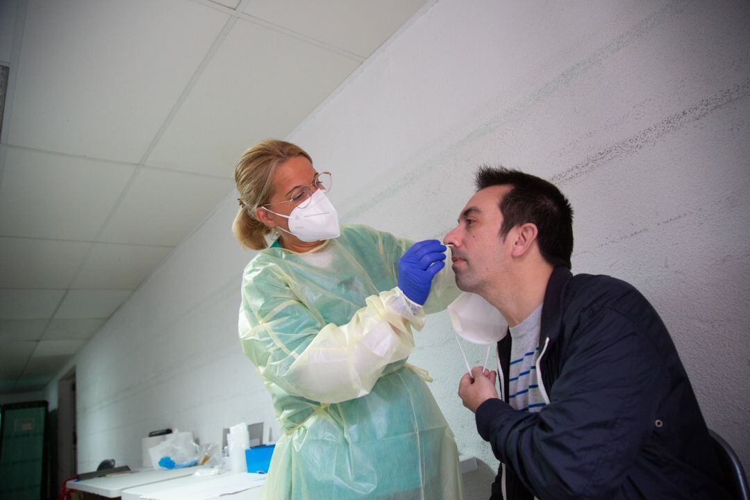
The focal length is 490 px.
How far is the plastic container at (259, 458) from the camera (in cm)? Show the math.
Opposite edges: (245, 452), (273, 452)
True span ≈ 13.3 cm
Span in the image = 273 - 245 = 28 px
Distance from the camera = focal length * true span / span in the image = 490 * 13.3 / 28 = 232.8 cm
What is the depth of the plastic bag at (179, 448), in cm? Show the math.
Opposite edges: (148, 454), (203, 454)
True span ≈ 38.4 cm
Span in the image = 203 - 148 = 55 px
Distance from the camera = focal length * true span / span in the image = 490 * 38.4 / 55 = 342.1 cm
